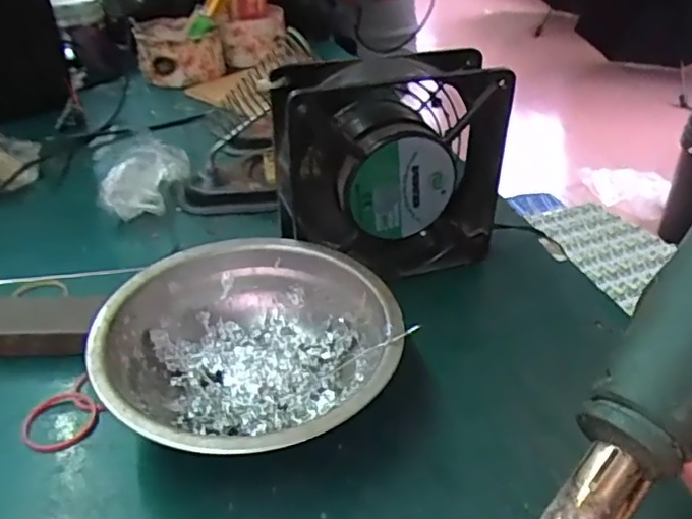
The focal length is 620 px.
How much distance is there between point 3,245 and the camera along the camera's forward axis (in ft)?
1.297

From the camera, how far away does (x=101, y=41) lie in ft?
2.309

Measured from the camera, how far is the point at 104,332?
0.867ft

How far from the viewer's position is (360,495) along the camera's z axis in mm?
242

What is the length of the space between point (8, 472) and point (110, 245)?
0.559 feet

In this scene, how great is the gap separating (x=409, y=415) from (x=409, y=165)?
0.412 feet

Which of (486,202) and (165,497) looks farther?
(486,202)

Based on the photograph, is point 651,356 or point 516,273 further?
point 516,273

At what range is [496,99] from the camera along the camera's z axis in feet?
1.021

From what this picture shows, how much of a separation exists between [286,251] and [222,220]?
11.9 cm

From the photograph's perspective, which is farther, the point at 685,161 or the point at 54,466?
the point at 685,161

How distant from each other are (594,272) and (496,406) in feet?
1.815

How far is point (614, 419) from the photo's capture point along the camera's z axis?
0.143 metres

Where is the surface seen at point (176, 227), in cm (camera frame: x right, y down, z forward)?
(-11.2, -2.1, 41.5)

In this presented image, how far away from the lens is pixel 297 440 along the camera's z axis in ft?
0.721

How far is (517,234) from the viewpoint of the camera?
393 mm

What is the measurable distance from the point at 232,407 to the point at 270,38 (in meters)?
0.533

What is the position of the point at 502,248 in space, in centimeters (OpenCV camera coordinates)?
(9.9, -0.7, 38.8)

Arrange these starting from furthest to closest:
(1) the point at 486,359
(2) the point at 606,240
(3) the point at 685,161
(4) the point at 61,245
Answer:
(3) the point at 685,161, (2) the point at 606,240, (4) the point at 61,245, (1) the point at 486,359

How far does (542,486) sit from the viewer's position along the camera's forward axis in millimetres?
240

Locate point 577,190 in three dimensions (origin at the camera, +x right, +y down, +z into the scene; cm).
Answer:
(96.4, -28.6, 251.6)

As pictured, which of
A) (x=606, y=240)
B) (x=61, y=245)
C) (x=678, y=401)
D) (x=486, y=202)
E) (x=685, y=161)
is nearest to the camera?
(x=678, y=401)
